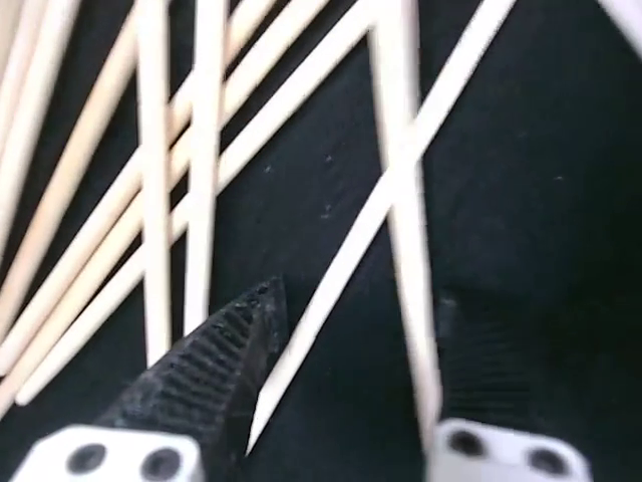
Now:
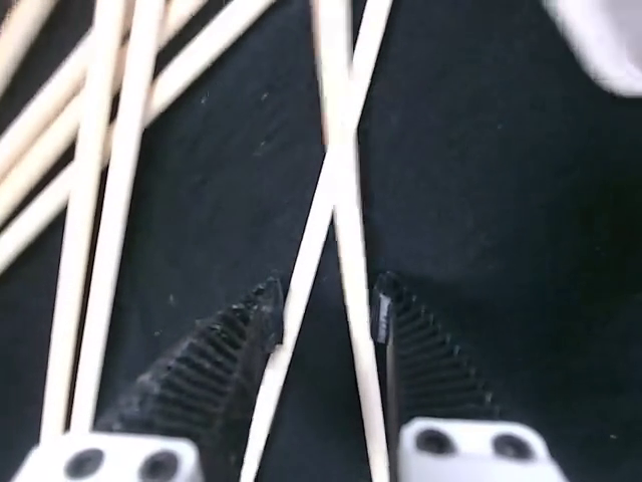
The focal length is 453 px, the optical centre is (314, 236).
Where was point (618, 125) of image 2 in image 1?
out of view
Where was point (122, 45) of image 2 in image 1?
[188, 124]
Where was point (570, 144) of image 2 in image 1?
out of view
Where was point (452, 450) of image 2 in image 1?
on the gripper
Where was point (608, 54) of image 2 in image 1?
out of view
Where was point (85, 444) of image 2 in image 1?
on the gripper
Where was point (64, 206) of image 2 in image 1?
[143, 279]
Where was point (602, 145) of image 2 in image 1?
out of view
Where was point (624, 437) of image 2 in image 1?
out of view
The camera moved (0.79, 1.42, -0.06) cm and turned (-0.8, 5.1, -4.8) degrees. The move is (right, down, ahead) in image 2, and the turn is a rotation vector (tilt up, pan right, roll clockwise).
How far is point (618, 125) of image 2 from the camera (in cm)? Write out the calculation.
Match in image 1: out of view, so can't triangulate
Estimated depth ≈ 11.9 cm
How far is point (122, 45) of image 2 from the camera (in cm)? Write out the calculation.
Match in image 1: (188, 124)
Lens distortion: small
Without the rotation = (188, 124) rotated by (0.8, -5.1, 4.8) degrees = (153, 102)
Parallax in y = 102 − 45 = 57 px
Pixels from centre = 102 − 236 = -134 px
Depth = (focal length × move down − pixels from centre × move ahead) ÷ parallax = (453 × 1.42 − (-134) × (-0.06)) ÷ 57 = (643.26 − 8.04) ÷ 57 = 635.22 ÷ 57 = 11.1 cm
